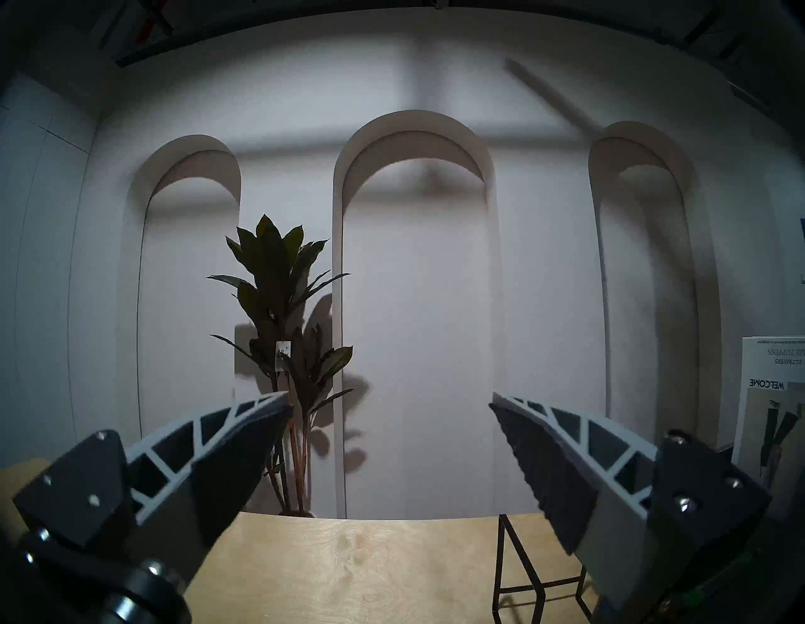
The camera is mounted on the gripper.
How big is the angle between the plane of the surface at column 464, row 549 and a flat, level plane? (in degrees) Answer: 0
